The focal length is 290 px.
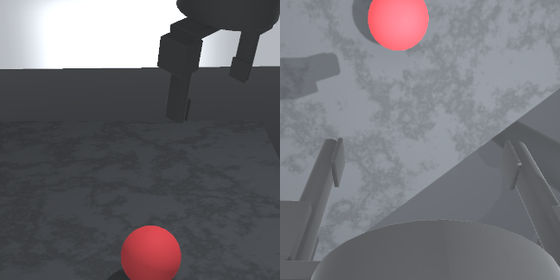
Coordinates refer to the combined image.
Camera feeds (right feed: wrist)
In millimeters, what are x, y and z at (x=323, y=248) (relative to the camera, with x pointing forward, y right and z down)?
(432, -143, 161)

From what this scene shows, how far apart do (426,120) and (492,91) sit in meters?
0.097

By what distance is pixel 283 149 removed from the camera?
373 millimetres

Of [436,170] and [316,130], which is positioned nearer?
[316,130]

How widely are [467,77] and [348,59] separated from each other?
155 millimetres

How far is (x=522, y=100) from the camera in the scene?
0.415m

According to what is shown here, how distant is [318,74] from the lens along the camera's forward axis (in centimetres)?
35.2

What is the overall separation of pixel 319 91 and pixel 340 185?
5.26 inches

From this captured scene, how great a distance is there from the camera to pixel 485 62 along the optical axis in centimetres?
38.7

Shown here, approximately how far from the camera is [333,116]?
372 millimetres

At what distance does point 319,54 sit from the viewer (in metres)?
0.345

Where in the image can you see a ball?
(398,18)

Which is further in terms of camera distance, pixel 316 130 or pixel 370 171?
pixel 370 171

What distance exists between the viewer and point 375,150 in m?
0.398

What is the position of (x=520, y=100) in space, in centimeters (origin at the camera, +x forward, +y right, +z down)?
(41.5, 13.9, -5.5)

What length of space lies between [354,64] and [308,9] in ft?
0.265

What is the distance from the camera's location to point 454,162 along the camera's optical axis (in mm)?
427
